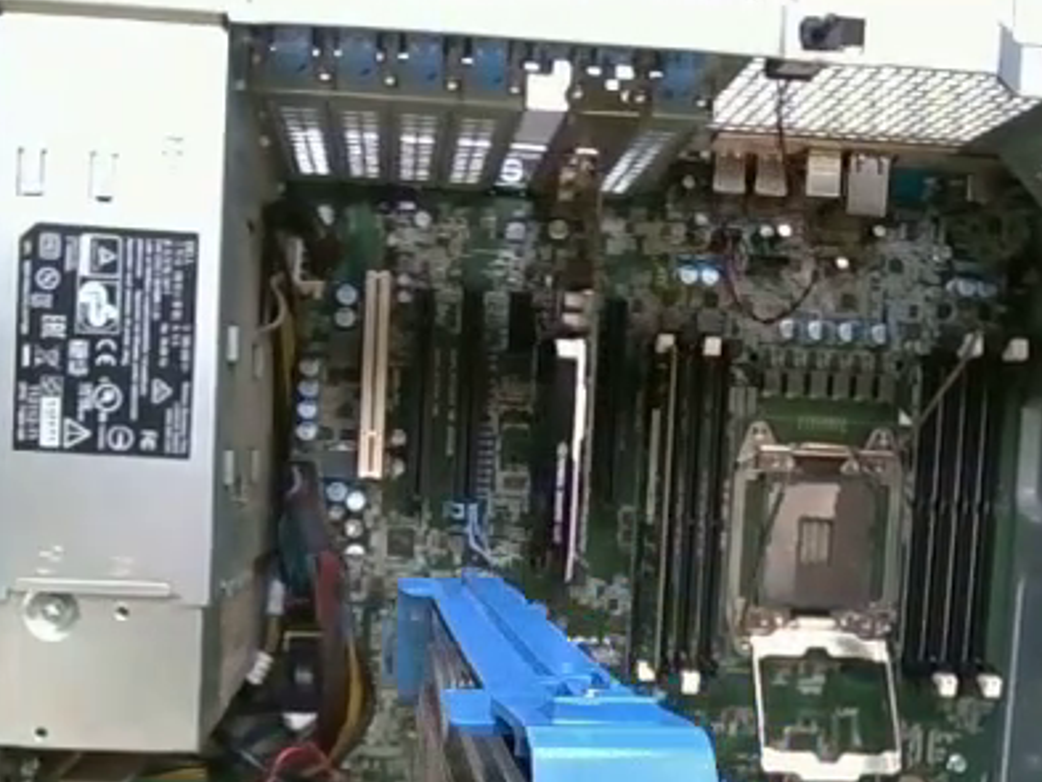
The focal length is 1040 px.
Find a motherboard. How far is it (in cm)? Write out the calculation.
Pixel: (695, 409)
Edge pixels: (319, 476), (996, 519)
Span in the image = sqrt((996 - 319)^2 + (519 - 476)^2) = 678 px
Real span: about 29.9 cm
Distance from the camera = focal length * real span / span in the image = 1040 * 29.9 / 678 = 45.9 cm
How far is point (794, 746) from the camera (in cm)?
45.8
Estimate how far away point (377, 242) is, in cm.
43.8
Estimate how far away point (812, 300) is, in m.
0.449
